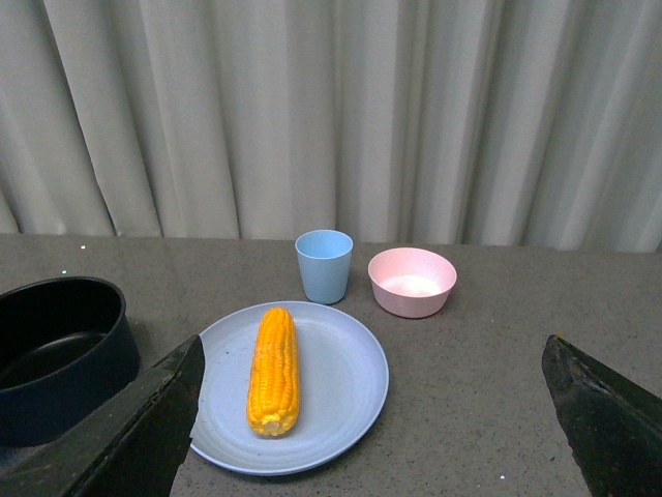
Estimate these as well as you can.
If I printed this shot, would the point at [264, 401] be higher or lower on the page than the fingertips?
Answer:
Lower.
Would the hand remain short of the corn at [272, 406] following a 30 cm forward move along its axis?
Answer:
No.
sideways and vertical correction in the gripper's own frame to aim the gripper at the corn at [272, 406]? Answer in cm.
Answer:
6.2 cm to the left, 23.5 cm down.
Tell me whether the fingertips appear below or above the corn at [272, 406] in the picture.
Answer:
Above.
